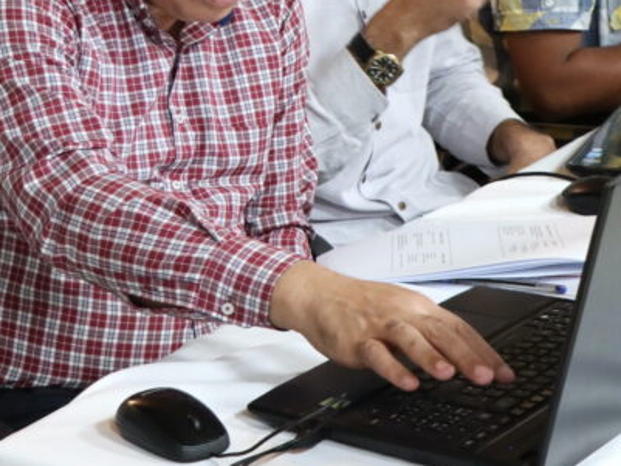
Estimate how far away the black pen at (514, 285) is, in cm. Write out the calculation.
Edges: (453, 283), (575, 283)
Real size parallel to the image plane ≈ 11.5 cm
Size in pixels = 575 - 453 = 122 px
Focal length ≈ 1550 px
Distance = focal length × real size / size in pixels = 1550 × 11.5 / 122 = 146.1 cm
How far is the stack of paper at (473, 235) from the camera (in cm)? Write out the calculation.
Edges: (320, 259), (587, 254)
Real size parallel to the image plane ≈ 26.9 cm
Size in pixels = √((587 - 320)² + (259 - 254)²) = 267 px
Distance = focal length × real size / size in pixels = 1550 × 26.9 / 267 = 156.2 cm
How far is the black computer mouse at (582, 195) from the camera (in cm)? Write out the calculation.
Edges: (560, 195), (606, 195)
Real size parallel to the image plane ≈ 5.0 cm
Size in pixels = 606 - 560 = 46 px
Distance = focal length × real size / size in pixels = 1550 × 5.0 / 46 = 168.5 cm
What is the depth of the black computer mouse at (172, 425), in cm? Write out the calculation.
Edges: (122, 401), (224, 452)
Real size parallel to the image plane ≈ 8.3 cm
Size in pixels = √((224 - 122)² + (452 - 401)²) = 114 px
Distance = focal length × real size / size in pixels = 1550 × 8.3 / 114 = 112.9 cm
